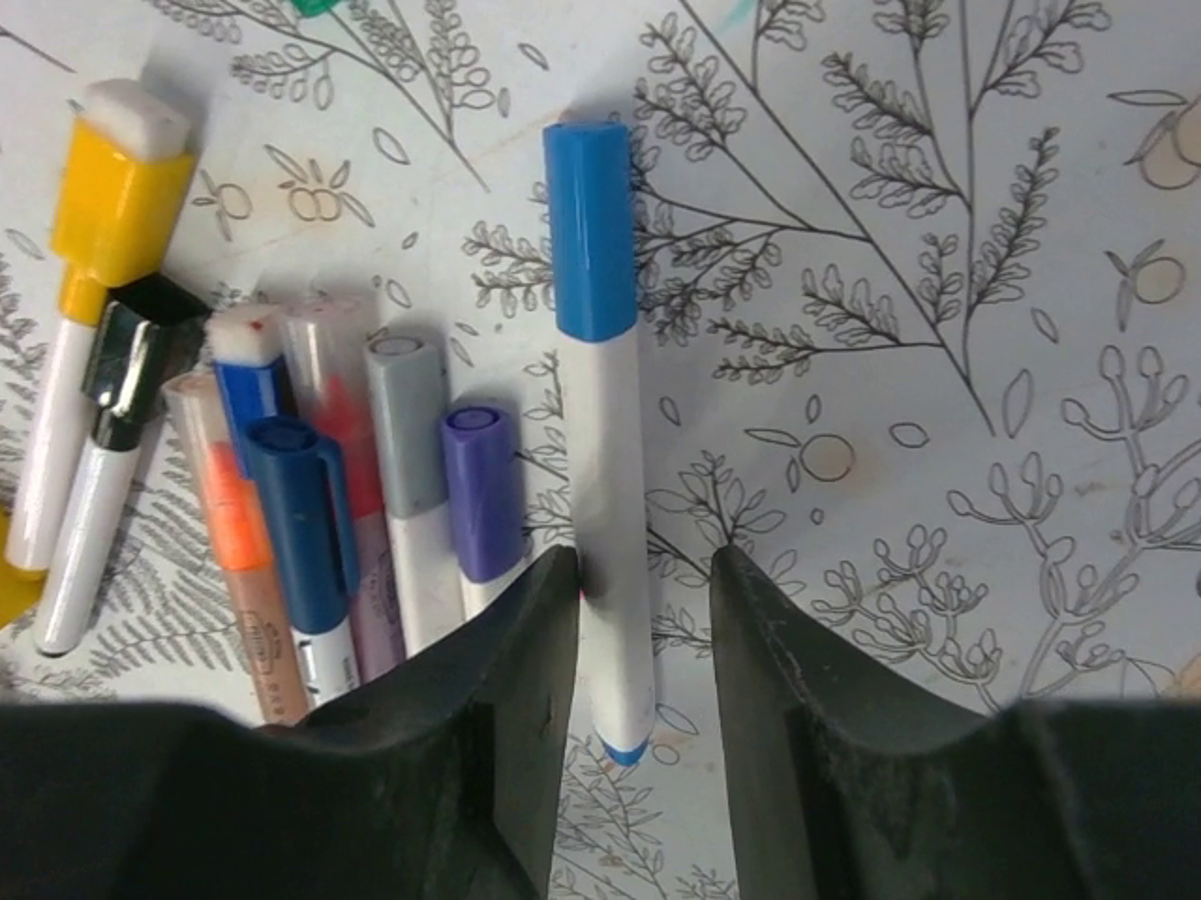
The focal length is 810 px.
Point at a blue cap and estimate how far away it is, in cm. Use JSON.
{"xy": [590, 225], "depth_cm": 11.6}
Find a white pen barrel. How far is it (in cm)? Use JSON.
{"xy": [610, 452], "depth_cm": 13.6}
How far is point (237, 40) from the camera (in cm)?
12.1
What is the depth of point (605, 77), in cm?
11.6
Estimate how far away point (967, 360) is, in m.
0.126
